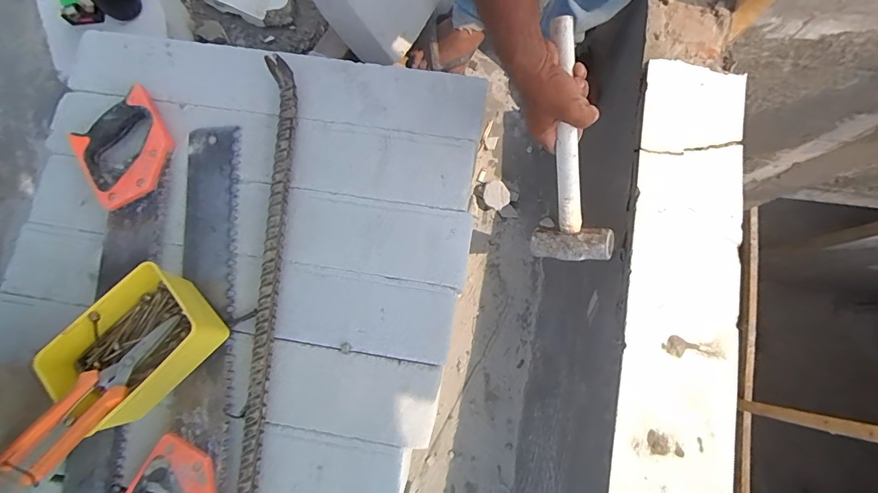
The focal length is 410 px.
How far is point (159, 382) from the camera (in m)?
0.434
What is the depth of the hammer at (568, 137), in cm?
50.5
